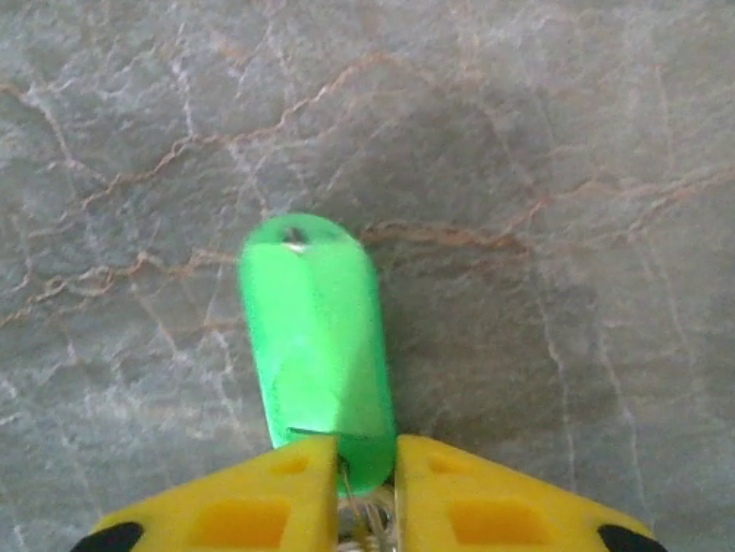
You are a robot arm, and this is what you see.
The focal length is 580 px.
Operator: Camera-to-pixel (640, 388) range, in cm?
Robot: Approx. 9.0 cm
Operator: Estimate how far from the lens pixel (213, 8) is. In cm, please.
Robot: Approx. 8.8 cm
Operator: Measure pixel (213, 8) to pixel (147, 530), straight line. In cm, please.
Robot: Approx. 7.4 cm
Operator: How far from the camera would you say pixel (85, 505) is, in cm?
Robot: Approx. 11.0 cm
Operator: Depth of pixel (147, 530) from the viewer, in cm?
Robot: Approx. 6.4 cm
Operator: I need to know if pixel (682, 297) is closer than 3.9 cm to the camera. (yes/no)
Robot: No
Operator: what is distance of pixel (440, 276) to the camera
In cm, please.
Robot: Approx. 9.1 cm
